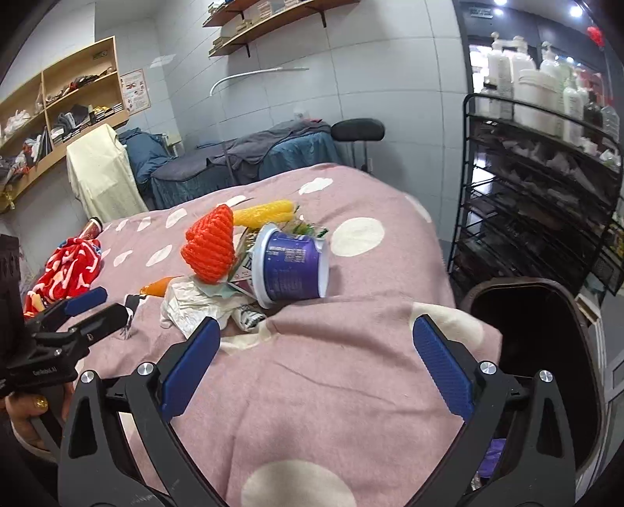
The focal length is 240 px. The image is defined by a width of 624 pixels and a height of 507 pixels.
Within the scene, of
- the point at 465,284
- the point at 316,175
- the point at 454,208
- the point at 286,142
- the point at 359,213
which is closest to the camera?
the point at 359,213

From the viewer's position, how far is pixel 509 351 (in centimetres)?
31.2

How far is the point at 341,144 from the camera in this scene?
129.9 centimetres

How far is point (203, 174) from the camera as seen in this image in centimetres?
113.8

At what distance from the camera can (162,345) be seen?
202mm

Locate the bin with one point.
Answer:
(546, 351)

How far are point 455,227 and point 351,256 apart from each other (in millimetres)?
621

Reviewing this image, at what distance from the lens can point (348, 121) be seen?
1.19 m

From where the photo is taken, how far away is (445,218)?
1.26m

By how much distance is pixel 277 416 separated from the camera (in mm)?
131

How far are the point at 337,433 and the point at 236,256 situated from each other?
0.18 metres

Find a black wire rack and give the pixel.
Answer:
(538,183)

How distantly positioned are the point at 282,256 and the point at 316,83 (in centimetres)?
143.5

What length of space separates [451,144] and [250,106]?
1.49 m

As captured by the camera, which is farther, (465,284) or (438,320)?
(465,284)

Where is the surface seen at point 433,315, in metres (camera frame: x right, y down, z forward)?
(0.095, 0.051, 0.173)

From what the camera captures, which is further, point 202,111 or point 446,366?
point 202,111

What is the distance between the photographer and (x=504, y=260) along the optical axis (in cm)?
55.3

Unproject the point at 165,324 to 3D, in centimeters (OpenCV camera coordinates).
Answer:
(-18.0, 8.6, 23.5)
